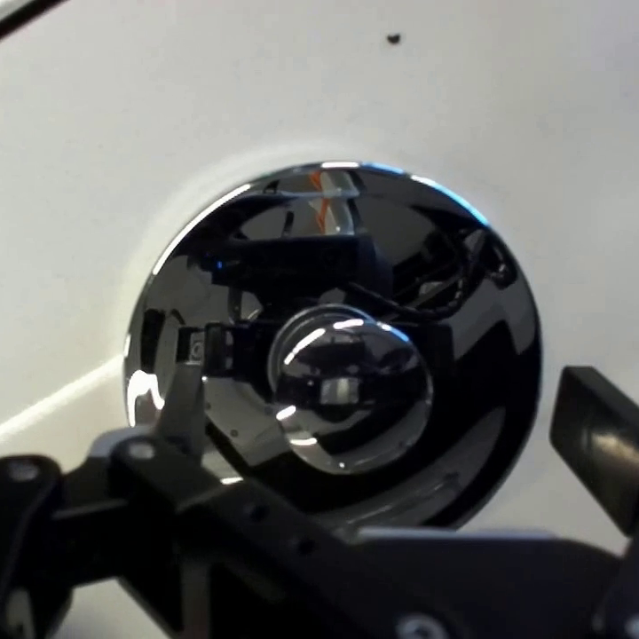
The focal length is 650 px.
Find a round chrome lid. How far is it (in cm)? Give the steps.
Location: (335, 320)
Opposite edges: (160, 261), (533, 417)
Apparent size = sqrt((533 - 160)^2 + (417 - 261)^2) = 404 px
Real size ≈ 12.9 cm
Depth = focal length * real size / apparent size = 650 * 12.9 / 404 = 20.8 cm
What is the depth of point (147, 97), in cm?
19.1
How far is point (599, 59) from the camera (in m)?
0.20
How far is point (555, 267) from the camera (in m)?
0.21
